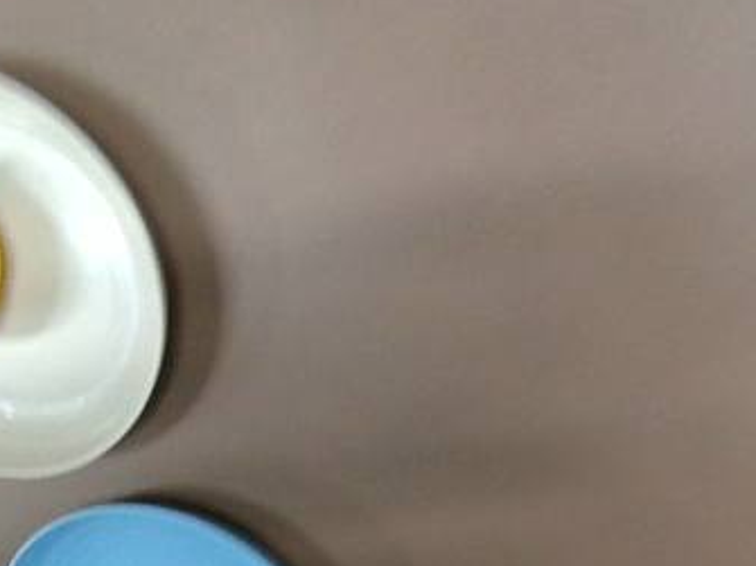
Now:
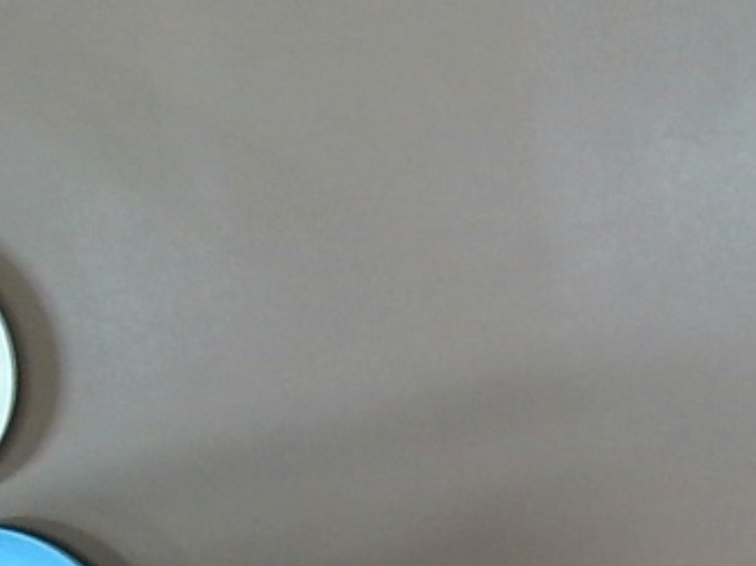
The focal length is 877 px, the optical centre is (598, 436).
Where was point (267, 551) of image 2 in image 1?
[510, 542]
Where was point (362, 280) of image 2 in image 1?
[667, 158]
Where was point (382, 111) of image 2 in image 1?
out of view
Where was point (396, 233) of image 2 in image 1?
[725, 82]
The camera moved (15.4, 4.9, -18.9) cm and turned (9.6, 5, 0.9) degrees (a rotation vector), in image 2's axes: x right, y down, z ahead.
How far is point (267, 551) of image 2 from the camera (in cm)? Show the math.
Same point in image 1: (510, 542)
Lens distortion: small
With the camera's turn undone = (510, 542) rotated by (-9.6, -5, -0.9) degrees = (430, 700)
Shift in x = 430 − 267 = 163 px
Pixels from centre = 430 − 598 = -168 px
Depth = (focal length × move right − pixels from centre × move ahead) / shift = (877 × 15.4 − (-168) × (-18.9)) / 163 = (13505.8 − 3175.2) / 163 = 10330.6 / 163 = 63.4 cm
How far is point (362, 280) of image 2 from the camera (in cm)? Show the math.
Same point in image 1: (667, 158)
Lens distortion: small
With the camera's turn undone = (667, 158) rotated by (-9.6, -5, -0.9) degrees = (586, 313)
Shift in x = 586 − 362 = 224 px
Pixels from centre = 586 − 598 = -12 px
Depth = (focal length × move right − pixels from centre × move ahead) / shift = (877 × 15.4 − (-12) × (-18.9)) / 224 = (13505.8 − 226.8) / 224 = 13279 / 224 = 59.3 cm
